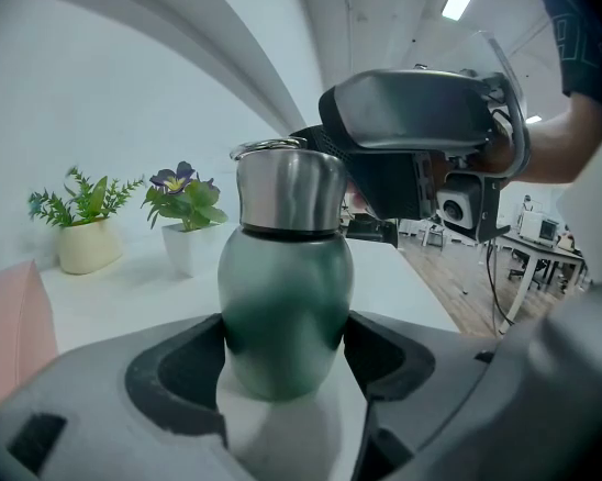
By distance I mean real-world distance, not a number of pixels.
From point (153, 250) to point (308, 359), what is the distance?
14.27 inches

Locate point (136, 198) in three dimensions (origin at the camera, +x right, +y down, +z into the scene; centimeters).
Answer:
(-40.6, -10.3, 29.1)

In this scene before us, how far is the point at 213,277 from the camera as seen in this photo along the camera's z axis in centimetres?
20.9

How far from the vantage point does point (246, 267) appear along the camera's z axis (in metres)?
0.061

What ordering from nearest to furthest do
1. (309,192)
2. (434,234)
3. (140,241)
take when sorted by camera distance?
(309,192)
(140,241)
(434,234)

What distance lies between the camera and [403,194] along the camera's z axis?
0.413ft

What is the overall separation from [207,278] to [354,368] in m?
0.203

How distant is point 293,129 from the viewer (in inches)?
53.69

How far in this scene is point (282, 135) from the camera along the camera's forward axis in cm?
119.7

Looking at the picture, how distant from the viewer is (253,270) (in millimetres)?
60

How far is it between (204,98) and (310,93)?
133.0 centimetres

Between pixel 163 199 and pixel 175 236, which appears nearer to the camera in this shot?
pixel 163 199

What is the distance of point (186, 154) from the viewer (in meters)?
0.416

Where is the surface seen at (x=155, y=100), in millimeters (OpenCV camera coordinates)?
(-377, -376, 255)

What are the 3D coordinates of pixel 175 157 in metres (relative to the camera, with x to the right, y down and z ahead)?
(-0.371, -0.249, 0.379)

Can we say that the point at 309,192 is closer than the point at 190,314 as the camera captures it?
Yes

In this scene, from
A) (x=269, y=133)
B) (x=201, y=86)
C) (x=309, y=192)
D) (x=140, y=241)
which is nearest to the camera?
(x=309, y=192)

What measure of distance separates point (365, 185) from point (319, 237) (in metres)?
0.080

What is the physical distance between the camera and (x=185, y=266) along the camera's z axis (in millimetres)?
193

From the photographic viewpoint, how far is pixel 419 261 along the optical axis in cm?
244.4

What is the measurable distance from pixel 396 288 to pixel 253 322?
231mm

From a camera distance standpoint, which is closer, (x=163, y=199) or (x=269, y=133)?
(x=163, y=199)

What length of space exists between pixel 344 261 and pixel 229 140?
770mm
